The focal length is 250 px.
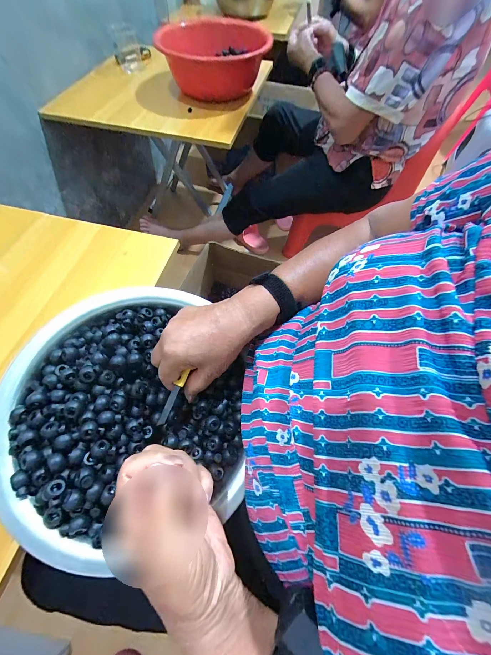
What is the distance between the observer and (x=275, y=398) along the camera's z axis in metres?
0.231

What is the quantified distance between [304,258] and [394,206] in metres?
0.119

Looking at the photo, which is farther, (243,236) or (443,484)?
(243,236)

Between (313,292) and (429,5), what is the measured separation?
24.97 inches

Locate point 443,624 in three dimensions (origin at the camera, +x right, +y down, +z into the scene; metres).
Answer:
(0.082, 0.123, 0.103)

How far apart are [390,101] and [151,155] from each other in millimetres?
1036

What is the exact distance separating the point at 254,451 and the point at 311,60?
936mm

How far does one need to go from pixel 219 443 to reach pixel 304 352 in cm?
15.9

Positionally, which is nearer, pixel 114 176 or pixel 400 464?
pixel 400 464

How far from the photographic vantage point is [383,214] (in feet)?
0.978

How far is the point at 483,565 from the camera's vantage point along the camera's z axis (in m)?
0.100

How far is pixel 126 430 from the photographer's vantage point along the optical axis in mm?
282

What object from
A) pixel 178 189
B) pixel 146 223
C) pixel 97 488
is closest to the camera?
pixel 97 488

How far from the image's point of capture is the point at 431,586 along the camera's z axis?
0.108 meters

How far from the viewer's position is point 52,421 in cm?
26.5

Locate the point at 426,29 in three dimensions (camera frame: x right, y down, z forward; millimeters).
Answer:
(360, -590, 494)

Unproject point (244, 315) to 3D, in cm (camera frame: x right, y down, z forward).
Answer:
(-0.1, -1.3, 26.4)

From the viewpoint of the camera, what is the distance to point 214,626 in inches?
6.54

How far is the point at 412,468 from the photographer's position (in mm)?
129

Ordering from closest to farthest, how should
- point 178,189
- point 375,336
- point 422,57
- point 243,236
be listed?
point 375,336 → point 422,57 → point 243,236 → point 178,189

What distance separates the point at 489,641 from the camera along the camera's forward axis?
0.095 meters

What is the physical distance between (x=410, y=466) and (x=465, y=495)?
2.3 centimetres
